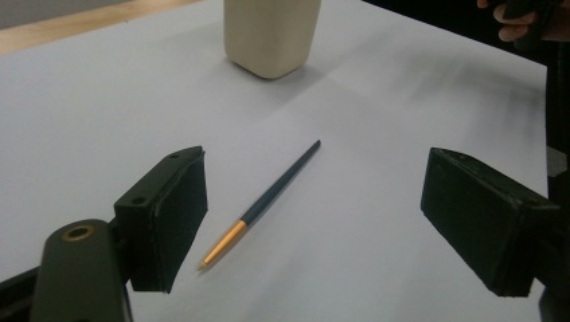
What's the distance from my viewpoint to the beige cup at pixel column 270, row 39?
Somewhere near 0.282 metres.

